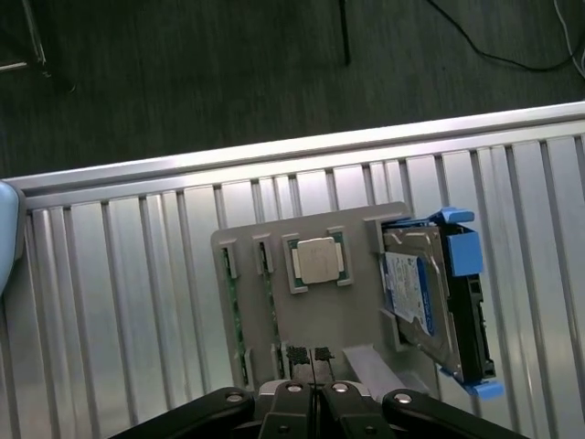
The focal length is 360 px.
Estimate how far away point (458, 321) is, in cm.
22.8
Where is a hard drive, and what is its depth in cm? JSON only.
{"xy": [430, 292], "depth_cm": 25.3}
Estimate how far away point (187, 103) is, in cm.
121.7
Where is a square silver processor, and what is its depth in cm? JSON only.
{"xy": [321, 260], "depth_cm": 36.0}
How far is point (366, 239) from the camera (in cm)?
37.6
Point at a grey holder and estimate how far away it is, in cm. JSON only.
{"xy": [343, 315], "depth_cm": 37.2}
